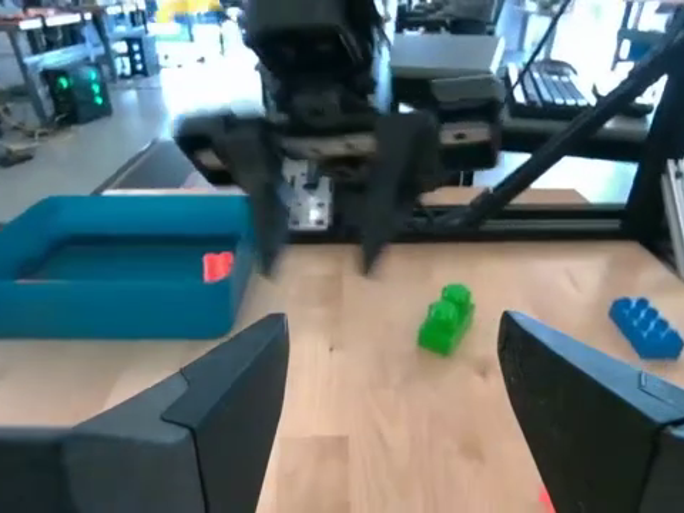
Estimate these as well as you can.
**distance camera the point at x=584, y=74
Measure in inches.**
It's roughly 41.0 in from the lens.

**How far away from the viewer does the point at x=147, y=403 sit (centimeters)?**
6.6 cm, roughly.

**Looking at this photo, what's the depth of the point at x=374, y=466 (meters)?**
Roughly 0.307 m from the viewpoint.

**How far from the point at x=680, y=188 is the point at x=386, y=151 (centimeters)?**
Somewhere around 46.0 cm.

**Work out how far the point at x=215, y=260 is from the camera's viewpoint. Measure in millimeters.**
Roughly 491 mm.

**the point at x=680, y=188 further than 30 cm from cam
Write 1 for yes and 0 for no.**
1

